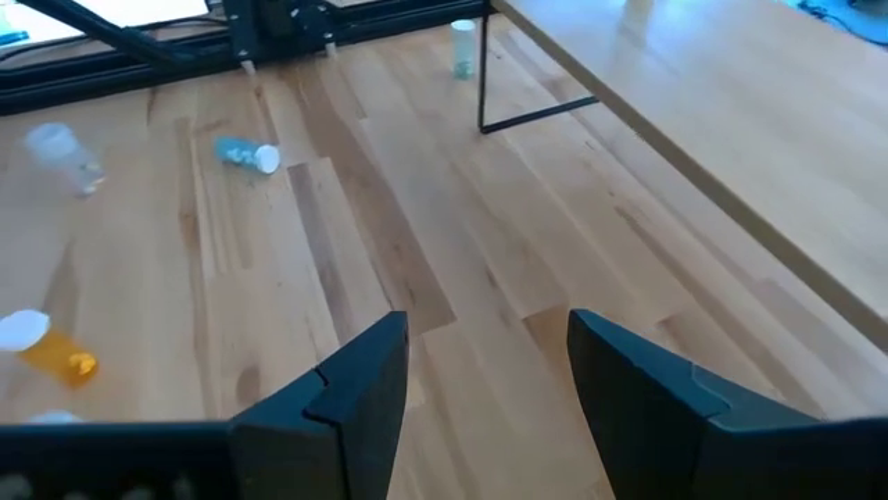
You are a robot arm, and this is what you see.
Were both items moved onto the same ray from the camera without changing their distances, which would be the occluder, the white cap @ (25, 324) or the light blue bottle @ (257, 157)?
the white cap
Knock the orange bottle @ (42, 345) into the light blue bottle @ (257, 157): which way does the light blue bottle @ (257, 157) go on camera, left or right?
right
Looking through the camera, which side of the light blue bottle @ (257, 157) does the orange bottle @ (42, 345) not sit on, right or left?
right
